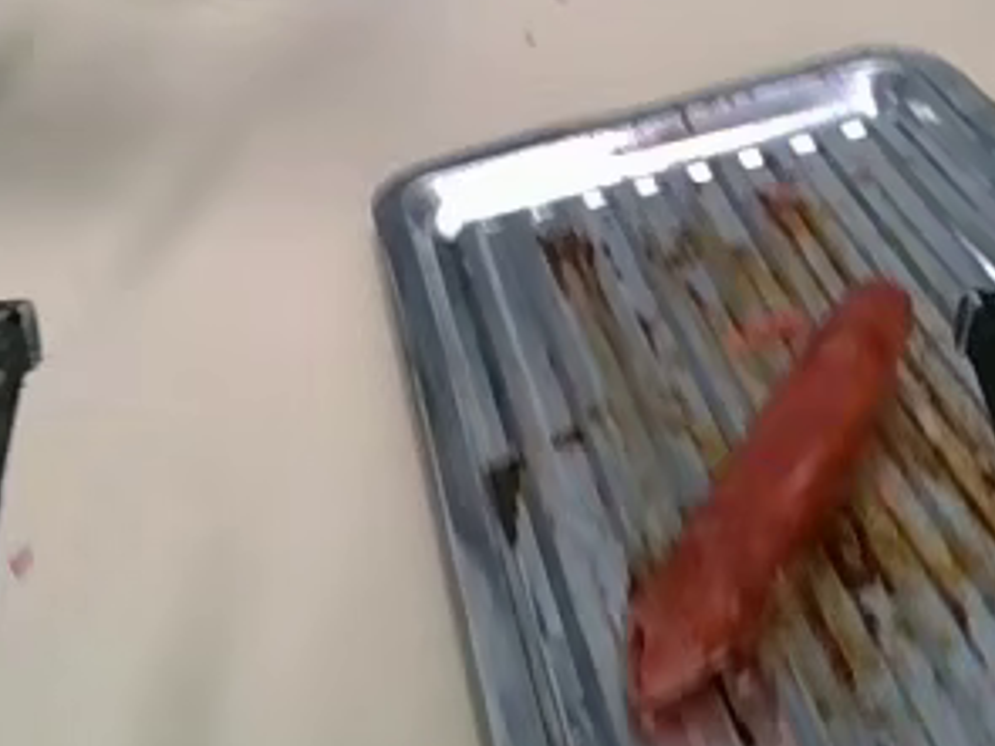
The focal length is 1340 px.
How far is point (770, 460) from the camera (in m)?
0.224
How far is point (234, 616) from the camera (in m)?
0.240
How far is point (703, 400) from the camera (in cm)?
25.7
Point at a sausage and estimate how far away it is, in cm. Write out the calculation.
Location: (770, 491)
Edges: (719, 473), (818, 538)
Size in the image = √((818 - 719)² + (538 - 473)²) = 118 px
Actual size ≈ 1.9 cm
Depth = focal length × actual size / size in the image = 1340 × 1.9 / 118 = 21.6 cm
